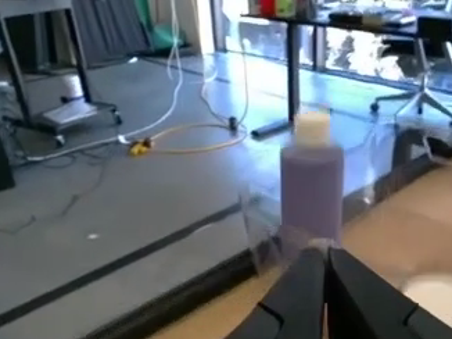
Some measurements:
If an object at the centre and the lilac bottle at [312, 157] were listed from left to right, would the lilac bottle at [312, 157] be listed after or before the centre object?
after
Assuming x increases rightward, does the lilac bottle at [312, 157] have a larger x-coordinate than the image's centre pixel?
yes
